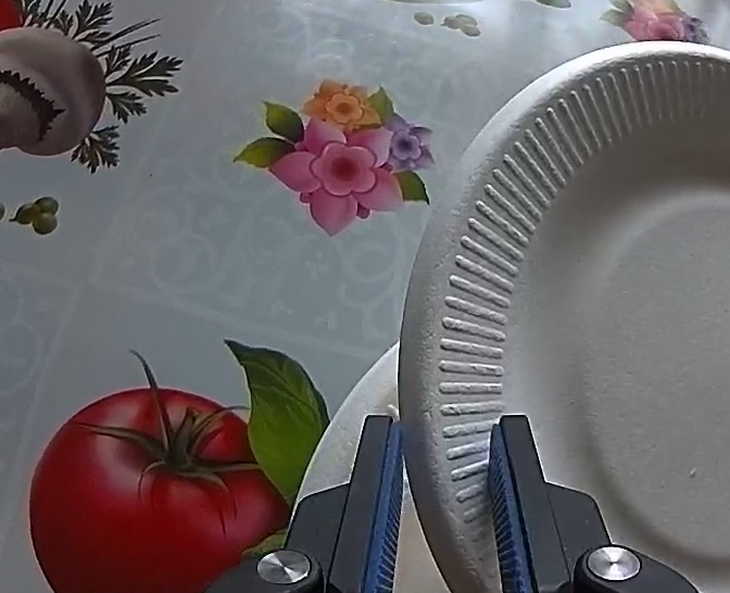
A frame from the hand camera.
Input: Which of the spot at [543, 554] and the spot at [13, 476] is at the greater distance from the camera?
Output: spot at [13, 476]
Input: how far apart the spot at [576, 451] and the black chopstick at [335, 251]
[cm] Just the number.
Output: can't see any black chopstick
Input: Where in the image can you see a white foam plate?
Output: [683, 322]
